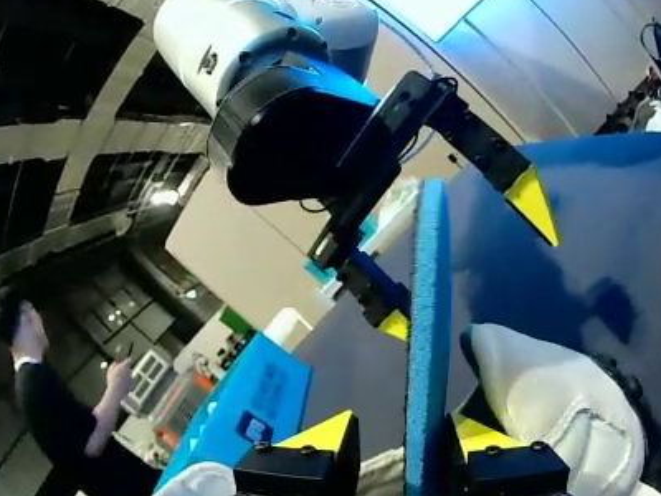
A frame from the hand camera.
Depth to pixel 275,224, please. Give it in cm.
250.6
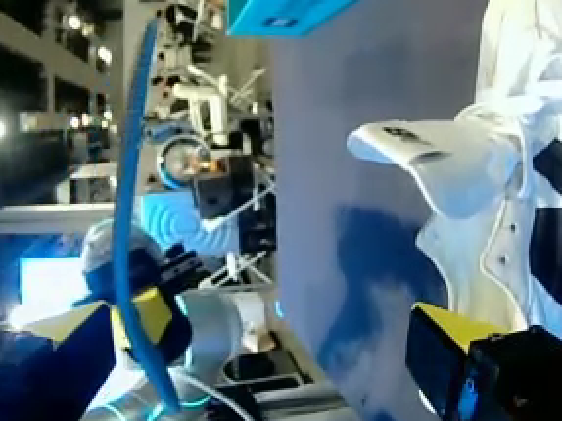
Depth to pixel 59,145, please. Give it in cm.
680.3
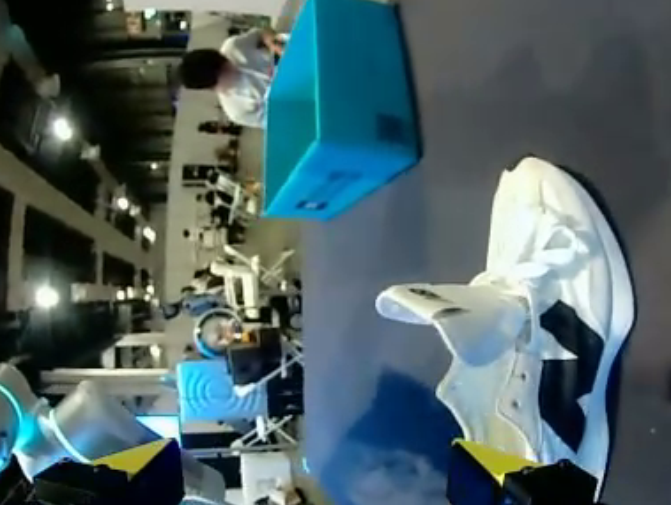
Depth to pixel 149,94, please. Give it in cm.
666.6
